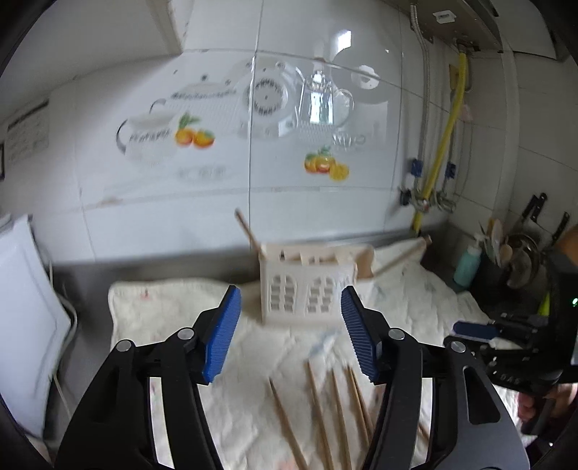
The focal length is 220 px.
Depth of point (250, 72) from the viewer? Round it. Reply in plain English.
The z-distance from the camera to point (250, 72) is 29 cm.
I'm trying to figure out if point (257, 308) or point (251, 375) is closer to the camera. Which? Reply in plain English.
Of point (257, 308) and point (251, 375), the one in front from the camera's view is point (251, 375).
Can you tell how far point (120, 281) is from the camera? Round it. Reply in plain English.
The distance between the camera and point (120, 281) comes out to 33 cm.
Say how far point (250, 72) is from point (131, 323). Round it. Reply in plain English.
The straight-line distance between point (250, 72) and point (131, 323) is 50 cm.
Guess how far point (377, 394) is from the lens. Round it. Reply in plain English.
As far as I can tell, point (377, 394) is 25 cm from the camera.
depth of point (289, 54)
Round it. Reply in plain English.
Relative to the camera, point (289, 54) sits at a depth of 29 cm.
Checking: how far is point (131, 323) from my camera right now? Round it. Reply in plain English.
The range from the camera to point (131, 323) is 32 cm.
